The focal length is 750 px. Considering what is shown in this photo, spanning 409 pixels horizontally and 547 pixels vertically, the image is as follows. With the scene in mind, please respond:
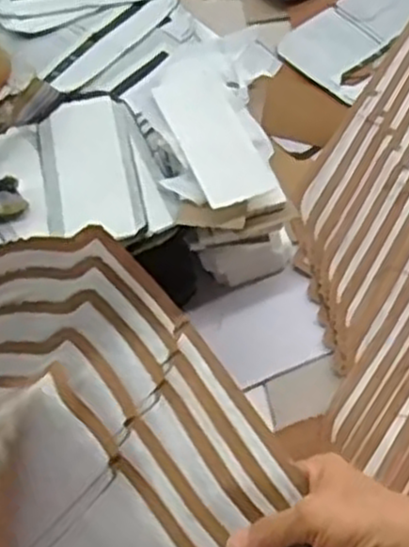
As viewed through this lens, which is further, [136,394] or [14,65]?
[14,65]

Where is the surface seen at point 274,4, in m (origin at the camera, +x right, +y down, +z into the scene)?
(0.077, -0.301, 0.821)

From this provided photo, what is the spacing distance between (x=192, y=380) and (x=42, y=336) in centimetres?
11.7

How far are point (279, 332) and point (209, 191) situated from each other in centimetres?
13.5

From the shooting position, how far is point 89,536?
0.489m

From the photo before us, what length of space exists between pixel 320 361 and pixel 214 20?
1.430ft

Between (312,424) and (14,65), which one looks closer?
(312,424)

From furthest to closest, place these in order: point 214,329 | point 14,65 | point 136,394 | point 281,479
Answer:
point 14,65
point 214,329
point 136,394
point 281,479

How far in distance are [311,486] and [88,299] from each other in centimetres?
21.5

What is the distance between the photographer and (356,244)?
2.107ft

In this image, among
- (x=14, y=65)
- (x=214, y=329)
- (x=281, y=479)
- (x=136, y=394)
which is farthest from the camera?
(x=14, y=65)

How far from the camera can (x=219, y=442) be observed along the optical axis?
487mm

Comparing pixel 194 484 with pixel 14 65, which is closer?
pixel 194 484

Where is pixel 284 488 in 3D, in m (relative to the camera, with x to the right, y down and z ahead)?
(0.048, 0.127, 0.454)

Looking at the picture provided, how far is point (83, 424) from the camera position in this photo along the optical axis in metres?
0.514

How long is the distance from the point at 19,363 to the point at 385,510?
286 millimetres

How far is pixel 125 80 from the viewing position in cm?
78.5

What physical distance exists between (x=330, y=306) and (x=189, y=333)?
0.131m

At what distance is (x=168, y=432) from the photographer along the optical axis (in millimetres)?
509

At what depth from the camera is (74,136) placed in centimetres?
63.5

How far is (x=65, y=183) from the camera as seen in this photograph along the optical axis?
61.2 cm

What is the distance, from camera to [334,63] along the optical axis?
0.765 meters

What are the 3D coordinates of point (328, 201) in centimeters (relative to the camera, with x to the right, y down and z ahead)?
(11.3, -6.6, 67.4)
